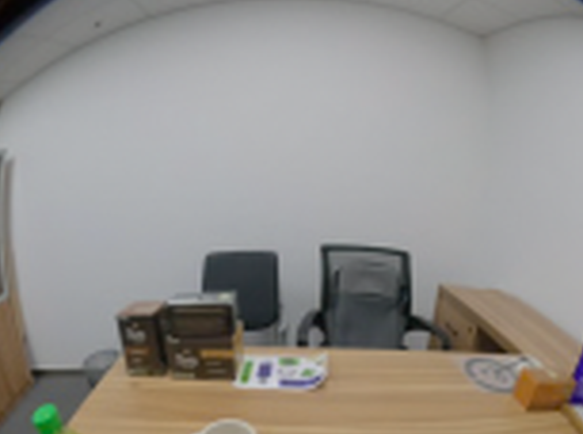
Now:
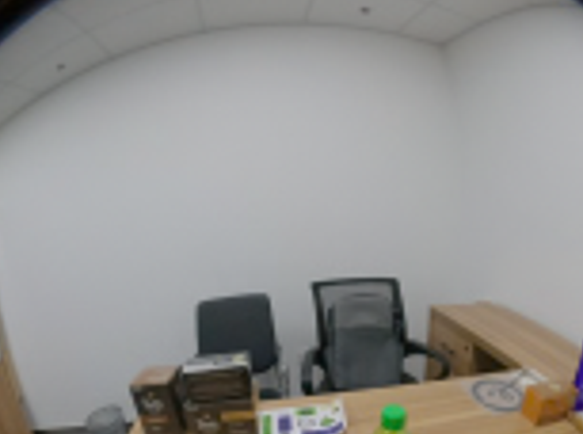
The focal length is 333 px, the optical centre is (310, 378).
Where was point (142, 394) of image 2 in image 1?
[128, 324]
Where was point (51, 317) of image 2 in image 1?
[62, 259]
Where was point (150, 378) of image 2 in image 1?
[137, 310]
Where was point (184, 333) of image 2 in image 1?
[191, 283]
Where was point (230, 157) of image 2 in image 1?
[255, 117]
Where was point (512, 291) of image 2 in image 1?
[525, 282]
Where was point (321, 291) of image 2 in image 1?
[330, 254]
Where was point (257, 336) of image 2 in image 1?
[261, 293]
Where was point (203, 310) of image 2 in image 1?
[211, 262]
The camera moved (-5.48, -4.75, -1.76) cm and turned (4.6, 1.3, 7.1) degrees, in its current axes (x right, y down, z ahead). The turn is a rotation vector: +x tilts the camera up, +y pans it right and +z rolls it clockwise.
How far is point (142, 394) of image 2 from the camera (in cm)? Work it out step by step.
Match in image 1: (128, 324)
Lens distortion: too large to triangulate
Depth: about 62.0 cm
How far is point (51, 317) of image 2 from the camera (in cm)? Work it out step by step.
Match in image 1: (62, 259)
Lens distortion: too large to triangulate
Depth: about 159.6 cm
